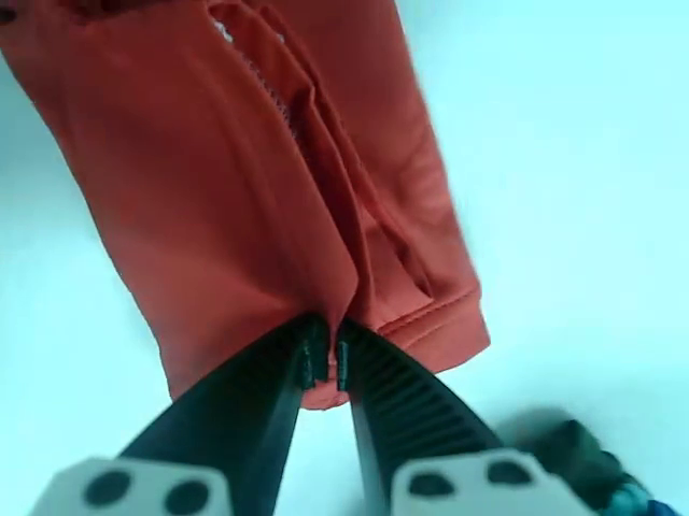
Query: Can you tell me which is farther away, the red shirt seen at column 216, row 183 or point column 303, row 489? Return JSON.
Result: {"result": "point column 303, row 489"}
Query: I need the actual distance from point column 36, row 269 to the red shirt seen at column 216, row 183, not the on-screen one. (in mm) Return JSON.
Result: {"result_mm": 82}
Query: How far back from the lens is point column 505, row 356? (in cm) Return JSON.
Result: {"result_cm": 20.4}
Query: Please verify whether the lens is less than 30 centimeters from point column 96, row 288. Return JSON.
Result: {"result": true}
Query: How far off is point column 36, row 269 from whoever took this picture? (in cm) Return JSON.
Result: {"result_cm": 17.3}
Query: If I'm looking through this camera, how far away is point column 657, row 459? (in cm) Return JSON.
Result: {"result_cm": 23.5}
